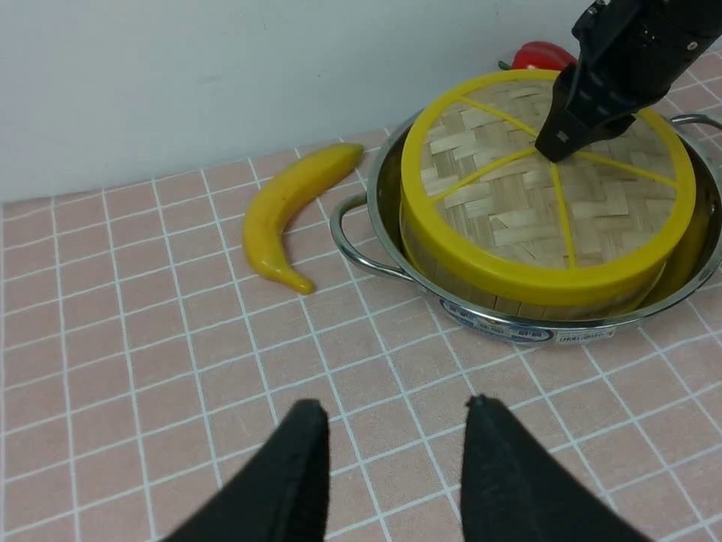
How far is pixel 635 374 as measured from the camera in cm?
49.2

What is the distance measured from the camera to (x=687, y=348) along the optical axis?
503 mm

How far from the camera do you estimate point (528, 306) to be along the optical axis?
18.68 inches

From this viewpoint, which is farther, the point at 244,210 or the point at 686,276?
the point at 244,210

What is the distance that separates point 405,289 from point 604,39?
25.1cm

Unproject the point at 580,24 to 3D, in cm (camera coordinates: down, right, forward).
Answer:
(-14.8, 13.2, 40.7)

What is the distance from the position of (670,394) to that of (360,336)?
0.23m

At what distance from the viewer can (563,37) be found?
686 mm

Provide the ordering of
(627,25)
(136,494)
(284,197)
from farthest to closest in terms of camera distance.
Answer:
(284,197)
(136,494)
(627,25)

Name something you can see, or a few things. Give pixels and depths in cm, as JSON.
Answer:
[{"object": "pot", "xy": [717, 234], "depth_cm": 50.5}, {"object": "lid", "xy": [543, 196], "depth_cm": 48.3}]

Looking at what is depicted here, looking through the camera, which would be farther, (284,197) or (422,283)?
(284,197)

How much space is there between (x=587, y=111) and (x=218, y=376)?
320 millimetres

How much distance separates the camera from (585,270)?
45.6cm

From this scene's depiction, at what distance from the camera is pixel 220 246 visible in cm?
60.6

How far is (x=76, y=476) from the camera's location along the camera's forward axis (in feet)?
1.55

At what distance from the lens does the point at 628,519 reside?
0.42 meters

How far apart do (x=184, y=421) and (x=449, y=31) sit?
16.70 inches

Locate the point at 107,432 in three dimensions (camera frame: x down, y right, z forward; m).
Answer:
(0.116, -0.181, 0.492)
